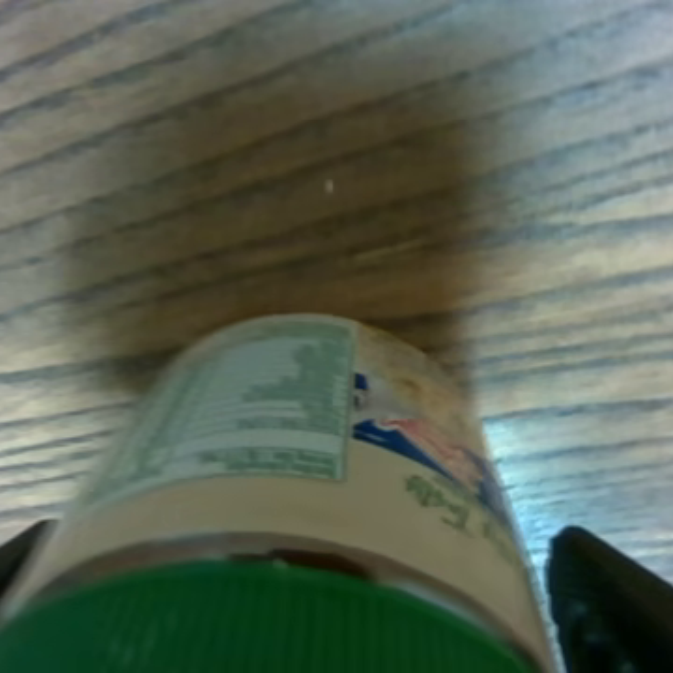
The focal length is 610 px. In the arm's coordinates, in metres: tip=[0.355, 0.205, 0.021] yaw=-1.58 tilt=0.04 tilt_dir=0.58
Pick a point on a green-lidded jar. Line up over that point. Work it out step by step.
Green-lidded jar: at (285, 539)
Going straight down, the gripper lands at: (330, 454)
Error right in the picture ≈ -0.003 m
Error up in the picture ≈ 0.027 m (as if seen from straight overhead; perspective puts the point's pixel below the landing spot)
Picture right, in the arm's axes = (cos(yaw), sin(yaw)) = (cos(-1.58), sin(-1.58)) = (-0.009, -1.000)
Picture up, in the arm's axes = (-sin(yaw), cos(yaw)) = (1.000, -0.009)
Move = error right · picture right + error up · picture up = -0.003 · (-0.009, -1.000) + 0.027 · (1.000, -0.009) = (0.027, 0.003) m
New position = tip + move = (0.355, 0.205) + (0.027, 0.003) = (0.382, 0.208) m
Length of the move = √(0.027² + 0.003²) = 0.027 m
Lined up already (within 0.02 m)? 0.027 ≥ 0.02, so no
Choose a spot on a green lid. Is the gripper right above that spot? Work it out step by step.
Green lid: at (214, 615)
Going straight down, the gripper lands at: (330, 454)
Error right in the picture ≈ -0.008 m
Error up in the picture ≈ 0.025 m (as if seen from straight overhead; perspective puts the point's pixel below the landing spot)
Picture right, in the arm's axes = (cos(yaw), sin(yaw)) = (cos(-1.58), sin(-1.58)) = (-0.009, -1.000)
Picture up, in the arm's axes = (-sin(yaw), cos(yaw)) = (1.000, -0.009)
Move = error right · picture right + error up · picture up = -0.008 · (-0.009, -1.000) + 0.025 · (1.000, -0.009) = (0.025, 0.008) m
New position = tip + move = (0.355, 0.205) + (0.025, 0.008) = (0.380, 0.213) m
Length of the move = √(0.025² + 0.008²) = 0.026 m
Lined up (within 0.02 m)? 0.026 ≥ 0.02, so no
